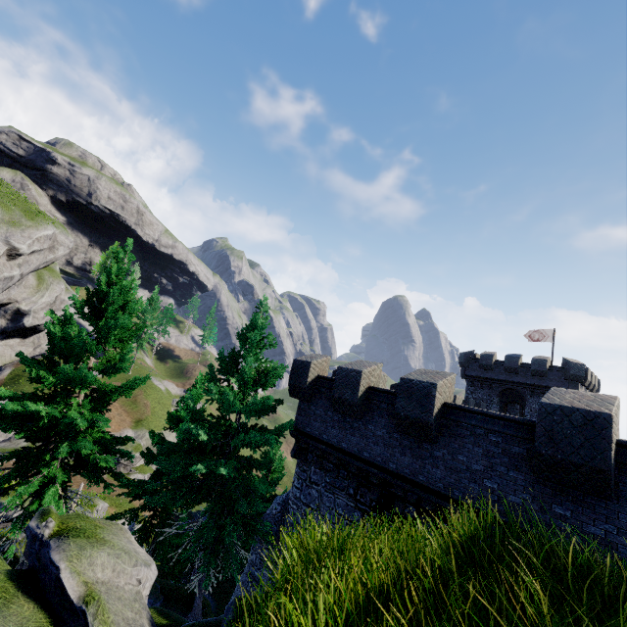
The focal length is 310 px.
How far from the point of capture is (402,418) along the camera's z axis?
10344mm

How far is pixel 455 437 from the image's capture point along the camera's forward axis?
943 centimetres

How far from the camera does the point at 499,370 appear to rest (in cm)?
3522

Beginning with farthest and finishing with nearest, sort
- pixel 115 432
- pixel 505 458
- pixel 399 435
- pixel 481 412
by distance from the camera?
pixel 115 432 > pixel 399 435 > pixel 481 412 > pixel 505 458

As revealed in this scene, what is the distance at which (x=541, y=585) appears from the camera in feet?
7.37

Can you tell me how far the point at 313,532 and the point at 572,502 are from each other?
22.6 ft

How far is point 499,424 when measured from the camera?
8.70 metres

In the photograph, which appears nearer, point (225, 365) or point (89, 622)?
point (89, 622)

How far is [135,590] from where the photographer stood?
4.38 metres

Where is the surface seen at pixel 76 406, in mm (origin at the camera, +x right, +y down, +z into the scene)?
(-8673, 3394, 11492)

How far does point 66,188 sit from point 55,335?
74945mm

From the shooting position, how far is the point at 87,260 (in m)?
72.8

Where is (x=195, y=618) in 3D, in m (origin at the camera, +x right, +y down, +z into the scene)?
(-4.58, 11.85, 12.17)

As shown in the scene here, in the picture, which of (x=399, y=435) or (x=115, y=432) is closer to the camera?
(x=399, y=435)

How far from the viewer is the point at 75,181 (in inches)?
2591

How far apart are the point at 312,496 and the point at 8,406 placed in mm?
11161

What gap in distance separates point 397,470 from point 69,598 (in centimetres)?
896

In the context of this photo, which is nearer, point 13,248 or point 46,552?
point 46,552

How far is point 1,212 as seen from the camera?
32.1 metres

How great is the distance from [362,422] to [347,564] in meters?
8.86

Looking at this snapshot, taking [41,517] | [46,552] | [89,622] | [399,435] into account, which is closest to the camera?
[89,622]

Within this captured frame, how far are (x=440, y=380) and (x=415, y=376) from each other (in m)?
0.86

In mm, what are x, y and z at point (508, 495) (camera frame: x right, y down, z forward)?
(5046, 4692, 8094)
